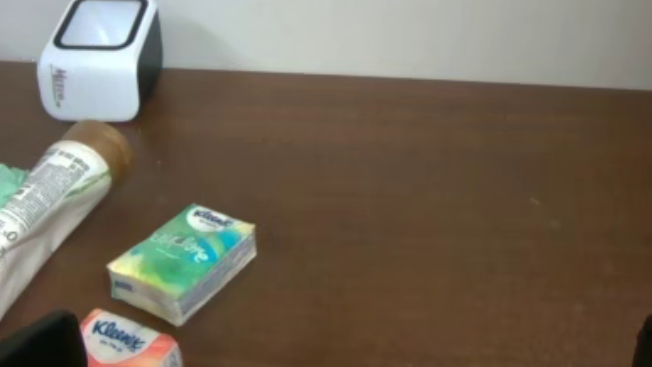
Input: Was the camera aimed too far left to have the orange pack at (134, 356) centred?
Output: no
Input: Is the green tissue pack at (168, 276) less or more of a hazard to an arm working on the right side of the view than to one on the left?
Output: less
